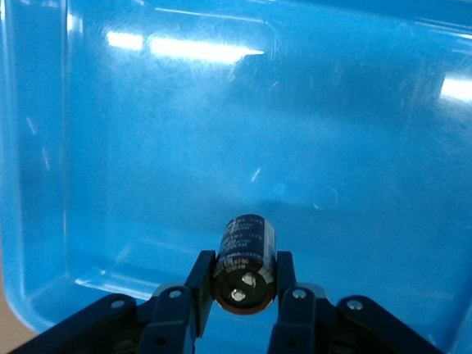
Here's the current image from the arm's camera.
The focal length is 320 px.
(1) How broad is the small black capacitor? I need it in cm. No need to be exact.
Solution: 3cm
(2) How long is the small black capacitor physically?
(1) 22cm (2) 5cm (3) 10cm (4) 2cm
Solution: (2)
(3) How do the small black capacitor and the blue tray compare, which is closer to the camera?
(1) the small black capacitor (2) the blue tray
Solution: (1)
